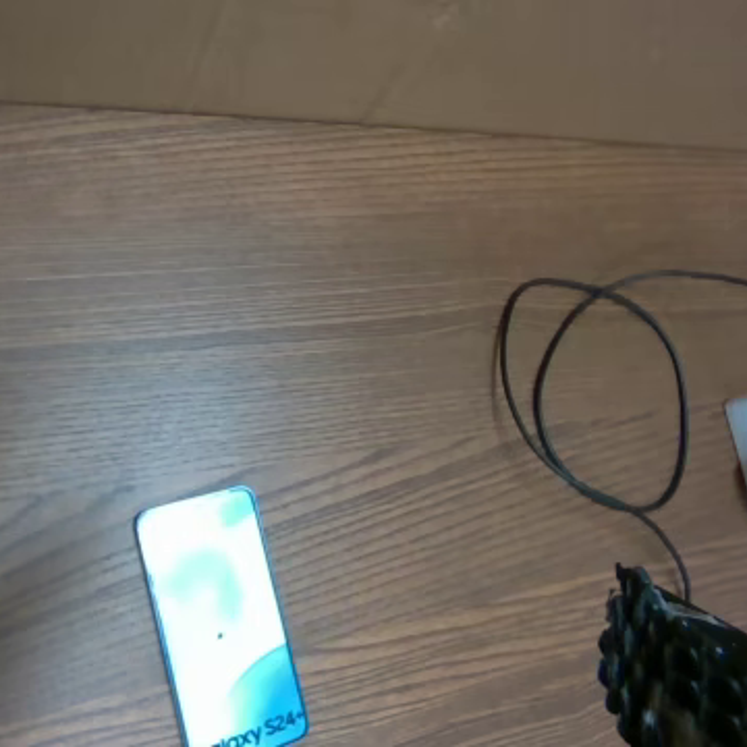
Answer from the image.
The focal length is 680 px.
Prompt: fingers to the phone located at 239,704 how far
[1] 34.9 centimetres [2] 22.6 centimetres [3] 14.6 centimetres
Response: [1] 34.9 centimetres

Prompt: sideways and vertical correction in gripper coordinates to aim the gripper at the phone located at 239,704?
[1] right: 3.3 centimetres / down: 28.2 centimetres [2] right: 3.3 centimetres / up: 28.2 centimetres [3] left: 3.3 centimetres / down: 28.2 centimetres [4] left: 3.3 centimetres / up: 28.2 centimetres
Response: [3] left: 3.3 centimetres / down: 28.2 centimetres

